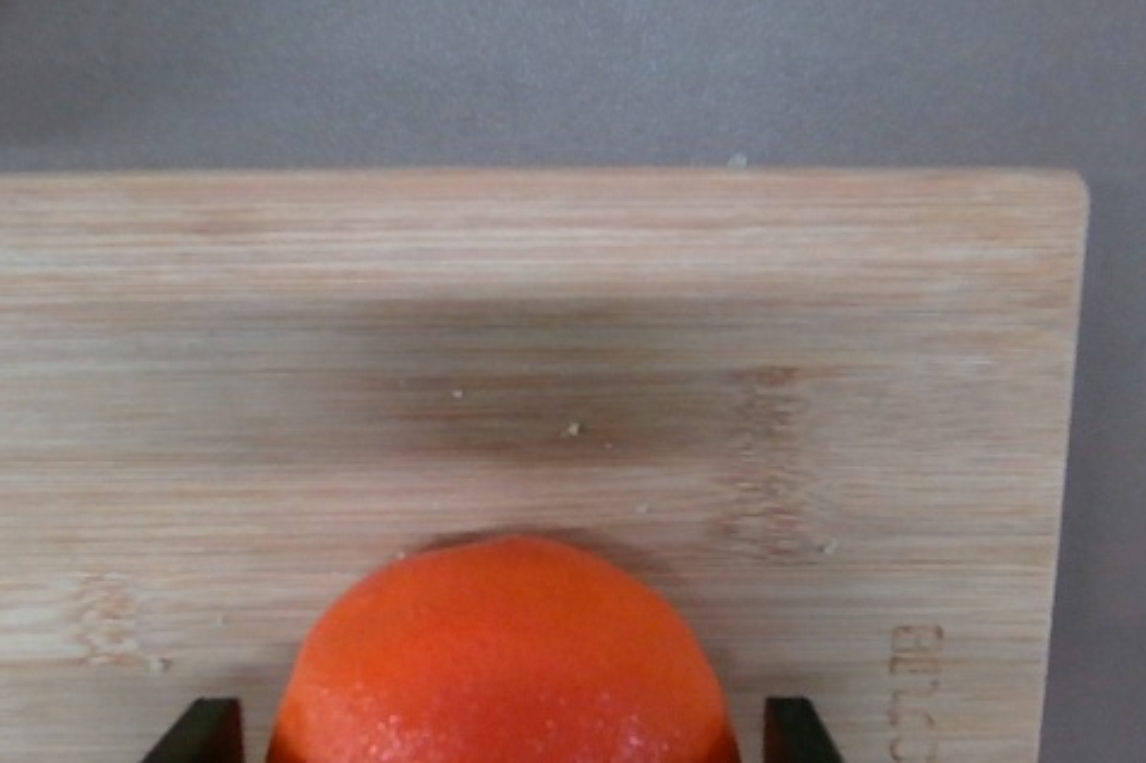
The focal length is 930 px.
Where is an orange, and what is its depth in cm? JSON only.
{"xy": [503, 754], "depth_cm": 12.2}
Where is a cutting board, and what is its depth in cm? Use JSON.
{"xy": [120, 414], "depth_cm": 16.5}
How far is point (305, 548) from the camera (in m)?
0.17
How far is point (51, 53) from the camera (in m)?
0.17
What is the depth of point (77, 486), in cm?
16.7
